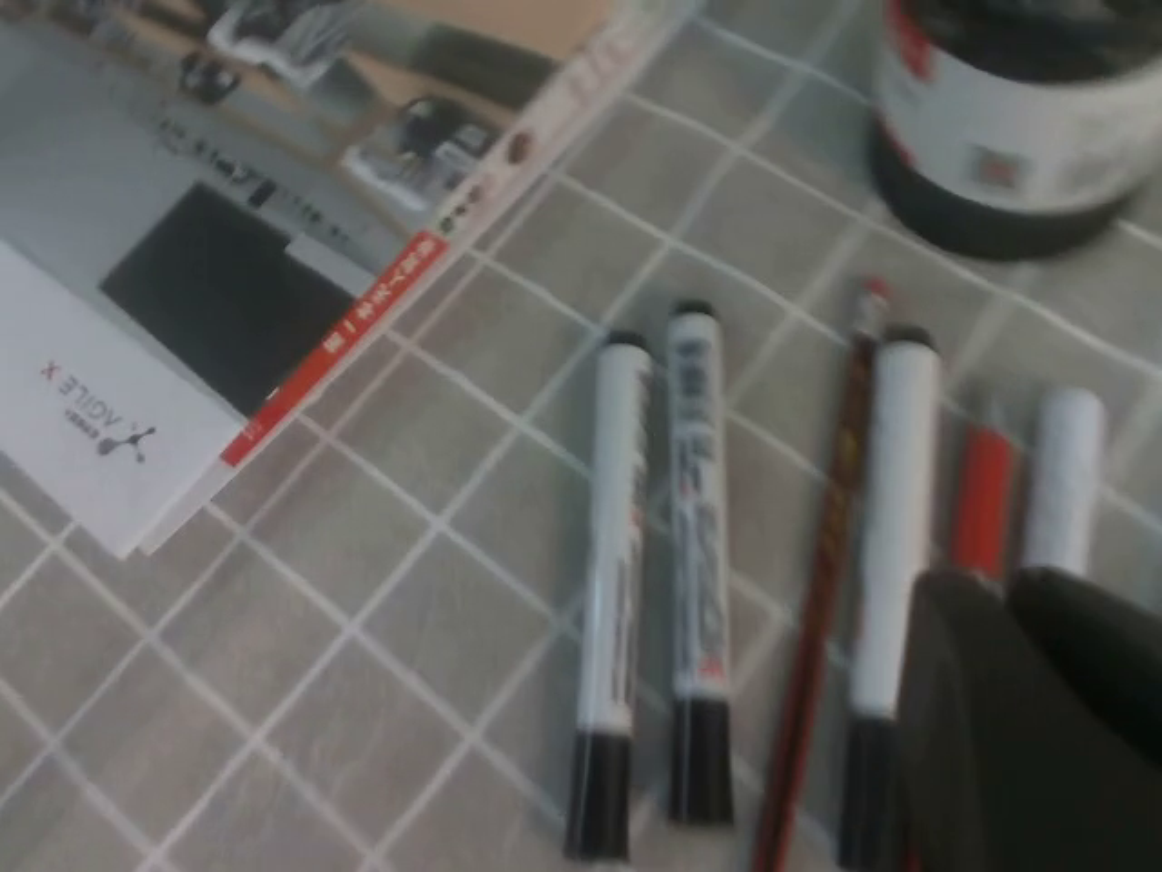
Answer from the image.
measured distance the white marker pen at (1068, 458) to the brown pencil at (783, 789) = 11.8 cm
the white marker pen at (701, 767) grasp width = 1.4 cm
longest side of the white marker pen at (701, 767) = 14.6 cm
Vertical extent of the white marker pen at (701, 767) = 1.6 cm
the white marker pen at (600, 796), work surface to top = 1.6 cm
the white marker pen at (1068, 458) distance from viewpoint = 30.1 cm
